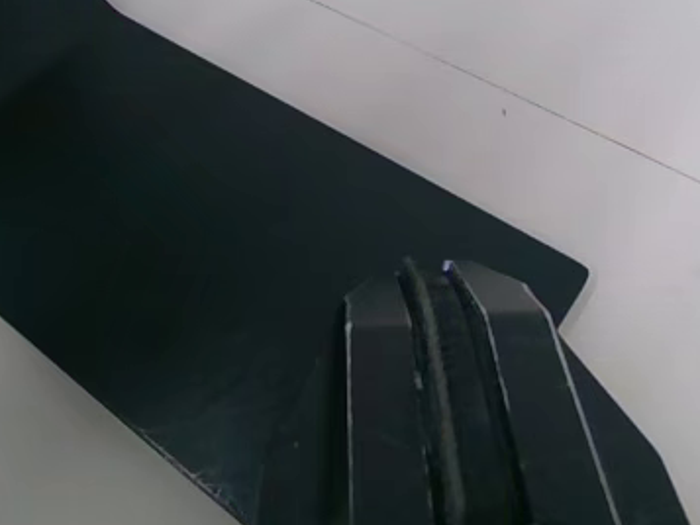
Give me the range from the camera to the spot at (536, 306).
It's 7.7 cm away.
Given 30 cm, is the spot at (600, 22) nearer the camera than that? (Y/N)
Y
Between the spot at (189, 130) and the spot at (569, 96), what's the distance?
Just about 6.5 cm.
